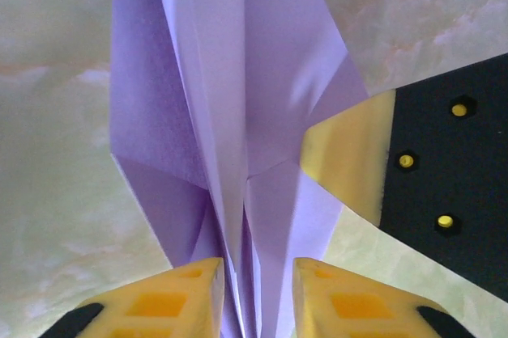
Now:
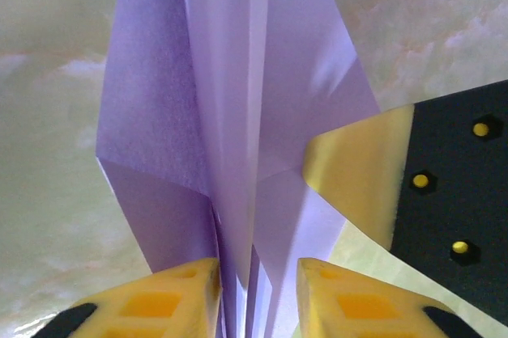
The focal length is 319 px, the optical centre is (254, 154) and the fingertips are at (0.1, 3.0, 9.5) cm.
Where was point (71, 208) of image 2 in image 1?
[89, 198]
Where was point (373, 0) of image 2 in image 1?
[359, 4]
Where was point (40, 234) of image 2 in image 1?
[61, 221]
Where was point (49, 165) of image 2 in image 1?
[70, 161]
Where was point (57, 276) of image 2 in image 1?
[77, 259]
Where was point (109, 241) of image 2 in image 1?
[122, 228]
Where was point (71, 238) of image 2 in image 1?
[89, 226]
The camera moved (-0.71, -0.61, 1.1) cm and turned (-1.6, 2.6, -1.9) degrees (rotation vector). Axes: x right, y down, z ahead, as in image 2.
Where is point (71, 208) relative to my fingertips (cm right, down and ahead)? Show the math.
In image 1: (89, 198)
Lens distortion: small
Corrected for the turn = (89, 198) rotated by (1.6, -2.6, 1.9) degrees = (70, 184)
Disparity in y = 184 - 208 = -24 px
Pixels from centre = 184 - 154 = 30 px
Depth = (focal length × move down - pixels from centre × move ahead) / disparity = (319 × (-0.61) - 30 × 1.1) / (-24) = (-194.59 - 33) / (-24) = -227.59 / (-24) = 9.5 cm
Right of the camera = (x - centre x) × depth / focal length = (71 - 254) × 9.5 / 319 = -5.4 cm
Down from the camera = (y - centre y) × depth / focal length = (208 - 154) × 9.5 / 319 = 1.6 cm
Offset = (right, down, depth) - fingertips = (-5.4, 1.6, 9.5) - (0.1, 3.0, 9.5) = (-5.5, -1.4, 0.0) cm
Between the fingers? no
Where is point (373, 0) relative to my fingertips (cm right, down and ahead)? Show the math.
In image 1: (359, 4)
Lens distortion: small
Corrected for the turn = (359, 4) rotated by (1.6, -2.6, 1.9) degrees = (349, -1)
Disparity in x = 349 - 373 = -24 px
Pixels from centre = 349 - 254 = 95 px
Depth = (focal length × move right - pixels from centre × move ahead) / disparity = (319 × (-0.71) - 95 × 1.1) / (-24) = (-226.49 - 104.5) / (-24) = -330.99 / (-24) = 13.8 cm
Right of the camera = (x - centre x) × depth / focal length = (373 - 254) × 13.8 / 319 = 5.1 cm
Down from the camera = (y - centre y) × depth / focal length = (0 - 154) × 13.8 / 319 = -6.7 cm
Offset = (right, down, depth) - fingertips = (5.1, -6.7, 13.8) - (0.1, 3.0, 9.5) = (5.0, -9.7, 4.3) cm
Between the fingers? no
